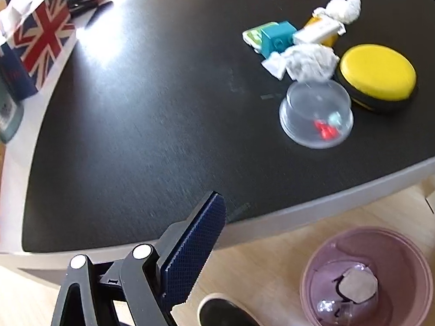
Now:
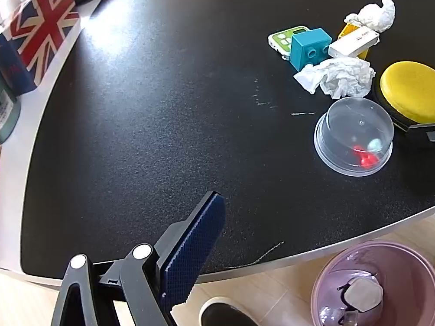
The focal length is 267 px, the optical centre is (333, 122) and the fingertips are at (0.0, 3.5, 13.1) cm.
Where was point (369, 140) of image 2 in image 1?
[329, 115]
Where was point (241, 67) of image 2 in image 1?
[218, 61]
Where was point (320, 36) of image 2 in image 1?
[286, 28]
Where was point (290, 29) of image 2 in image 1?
[262, 25]
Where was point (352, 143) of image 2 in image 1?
[314, 118]
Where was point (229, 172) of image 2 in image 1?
[206, 148]
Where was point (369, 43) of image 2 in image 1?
[331, 32]
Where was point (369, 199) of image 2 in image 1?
[330, 166]
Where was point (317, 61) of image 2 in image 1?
[283, 49]
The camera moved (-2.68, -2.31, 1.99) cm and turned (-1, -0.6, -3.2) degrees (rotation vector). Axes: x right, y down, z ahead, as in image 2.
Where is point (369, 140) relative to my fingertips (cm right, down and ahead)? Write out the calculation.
Same point in image 1: (329, 115)
Lens distortion: small
With the camera's turn undone = (329, 115) rotated by (1, 0.6, 3.2) degrees = (332, 110)
Disparity in x = 332 − 369 = -37 px
Pixels from centre = 332 − 333 = -1 px
Depth = (focal length × move right − pixels from centre × move ahead) ÷ disparity = (267 × (-2.68) − (-1) × 1.99) ÷ (-37) = (-715.56 − (-1.99)) ÷ (-37) = -713.57 ÷ (-37) = 19.3 cm
Right of the camera = (x − centre x) × depth ÷ focal length = (369 − 333) × 19.3 ÷ 267 = 2.6 cm
Down from the camera = (y − centre y) × depth ÷ focal length = (140 − 122) × 19.3 ÷ 267 = 1.3 cm
From the fingertips = (right, down, depth) − fingertips = (2.6, 1.3, 19.3) − (0.0, 3.5, 13.1) = (2.6, -2.2, 6.2) cm
Is that point where the fingertips would close? no
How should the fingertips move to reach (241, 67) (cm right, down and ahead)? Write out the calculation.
Same point in image 1: (218, 61)
Lens distortion: too large to triangulate
Depth ≈ 23.2 cm
Right of the camera ≈ -8.4 cm
Down from the camera ≈ -5.1 cm
From the fingertips = (right, down, depth) − fingertips = (-8.4, -5.1, 23.2) − (0.0, 3.5, 13.1) = (-8.4, -8.6, 10.1) cm
Is that point where the fingertips would close? no
